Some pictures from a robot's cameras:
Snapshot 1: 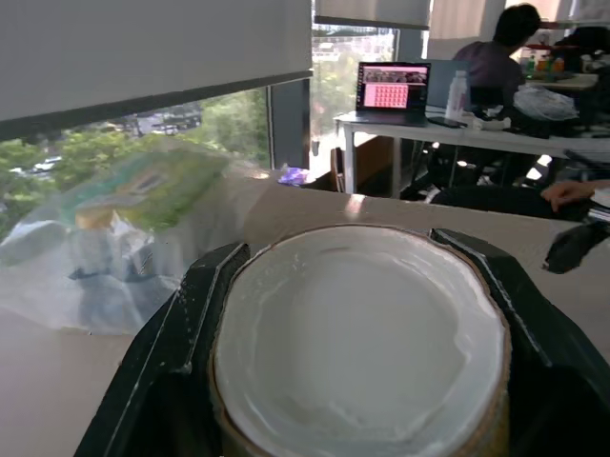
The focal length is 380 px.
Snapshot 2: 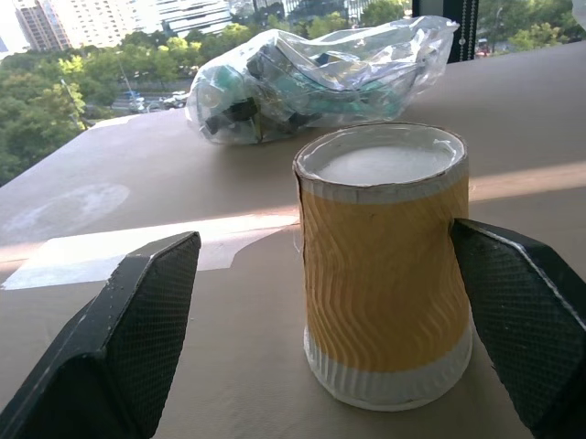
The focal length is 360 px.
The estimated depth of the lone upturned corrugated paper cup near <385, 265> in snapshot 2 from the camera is 0.107 m.
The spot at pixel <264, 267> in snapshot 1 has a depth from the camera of 0.077 m.
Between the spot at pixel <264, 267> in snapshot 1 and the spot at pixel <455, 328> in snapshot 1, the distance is 0.037 m.
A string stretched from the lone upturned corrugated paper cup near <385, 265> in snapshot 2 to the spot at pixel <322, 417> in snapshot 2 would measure 0.060 m.
